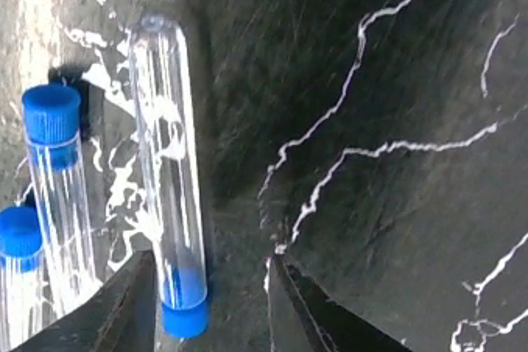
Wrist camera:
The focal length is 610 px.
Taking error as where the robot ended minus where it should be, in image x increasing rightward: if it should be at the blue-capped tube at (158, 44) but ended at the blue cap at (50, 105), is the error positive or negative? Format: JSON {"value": "negative"}
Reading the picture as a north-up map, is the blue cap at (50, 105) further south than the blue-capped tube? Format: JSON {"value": "yes"}
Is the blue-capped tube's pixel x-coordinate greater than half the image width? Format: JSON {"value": "no"}
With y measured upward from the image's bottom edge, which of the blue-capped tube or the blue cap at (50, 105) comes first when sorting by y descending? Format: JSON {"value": "the blue-capped tube"}
